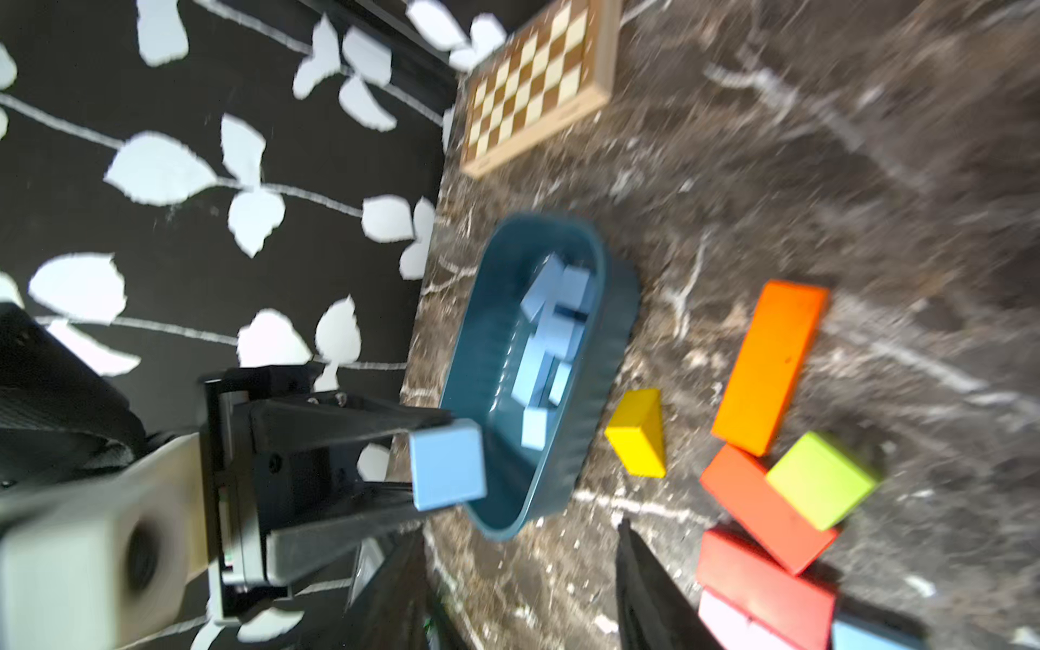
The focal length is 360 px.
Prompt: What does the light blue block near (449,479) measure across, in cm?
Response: Approximately 3.2 cm

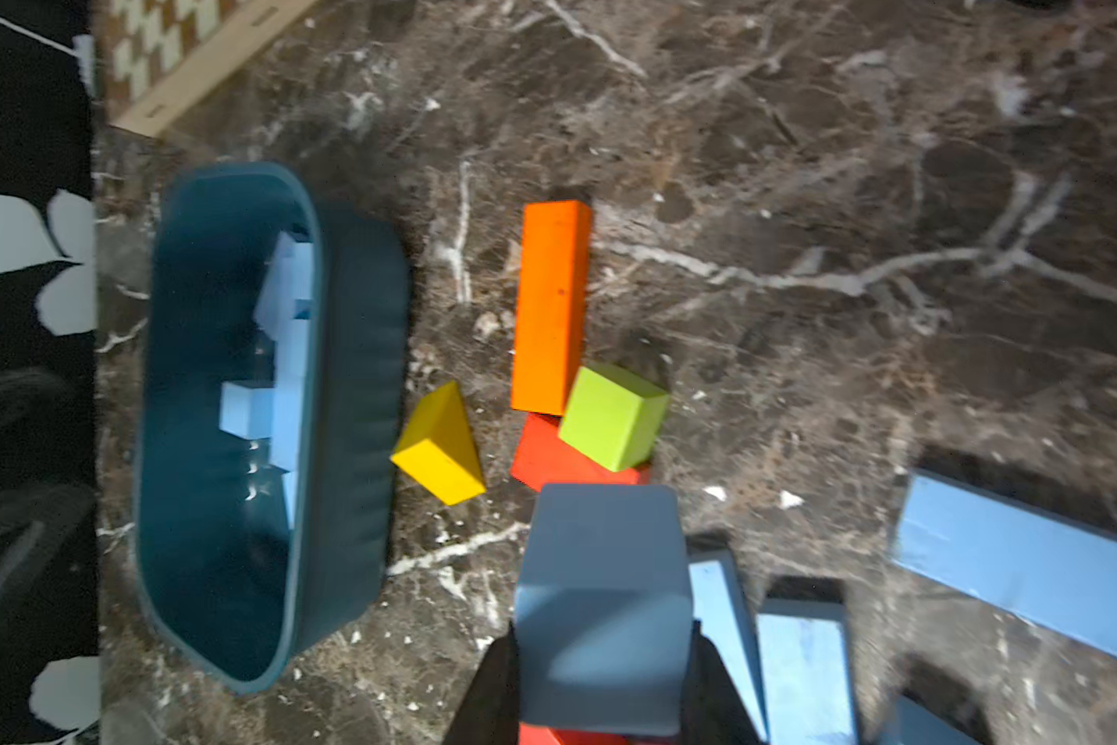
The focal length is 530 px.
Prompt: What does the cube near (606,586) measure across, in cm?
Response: Approximately 3.0 cm

